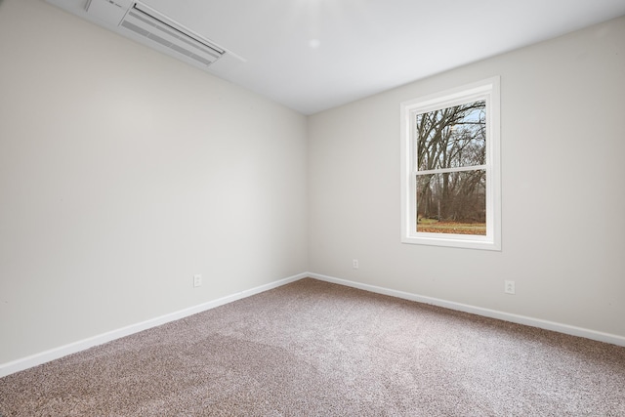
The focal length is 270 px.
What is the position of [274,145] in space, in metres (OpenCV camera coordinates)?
(-0.52, -0.88, 3.74)

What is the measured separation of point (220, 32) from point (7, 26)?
1.37 metres

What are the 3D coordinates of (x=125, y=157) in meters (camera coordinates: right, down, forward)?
(-1.61, -0.44, 2.33)

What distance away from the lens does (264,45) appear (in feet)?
8.05

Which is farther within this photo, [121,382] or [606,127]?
[606,127]

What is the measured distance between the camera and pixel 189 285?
2.80 meters

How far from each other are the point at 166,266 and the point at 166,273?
3.0 inches

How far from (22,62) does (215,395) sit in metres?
2.54

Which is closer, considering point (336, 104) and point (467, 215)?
point (467, 215)

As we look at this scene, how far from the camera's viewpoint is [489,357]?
6.48 ft

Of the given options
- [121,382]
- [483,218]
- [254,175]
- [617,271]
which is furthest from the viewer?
[254,175]

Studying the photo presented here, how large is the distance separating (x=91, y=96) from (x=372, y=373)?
9.69ft

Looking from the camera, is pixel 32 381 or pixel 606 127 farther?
pixel 606 127

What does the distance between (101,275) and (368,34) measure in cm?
298

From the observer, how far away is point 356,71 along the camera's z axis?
2910mm

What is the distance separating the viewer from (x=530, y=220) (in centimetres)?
247

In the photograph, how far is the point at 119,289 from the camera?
2.30 metres

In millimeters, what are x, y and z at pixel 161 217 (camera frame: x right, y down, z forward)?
(-1435, 84, 2576)

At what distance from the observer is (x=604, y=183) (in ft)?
7.09

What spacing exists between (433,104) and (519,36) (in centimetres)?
94

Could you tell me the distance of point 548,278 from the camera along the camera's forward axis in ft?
7.87

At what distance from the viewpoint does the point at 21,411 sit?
1.46m

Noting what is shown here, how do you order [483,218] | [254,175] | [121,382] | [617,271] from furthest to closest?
[254,175] → [483,218] → [617,271] → [121,382]
